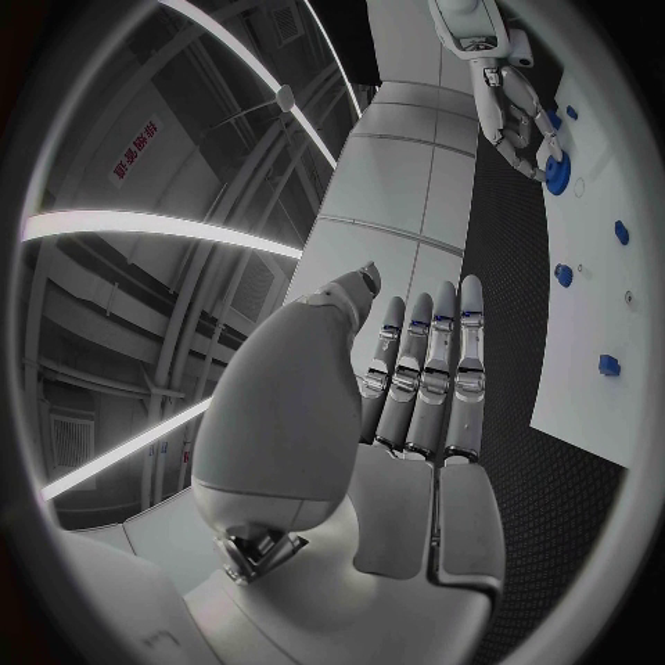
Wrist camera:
3D dist the surface at 214,341 to the surface at 311,166: 3.0 m.
the surface at 207,312 distance from viewpoint: 2.2 m.
viewer distance to the surface at 478,215: 0.4 m.
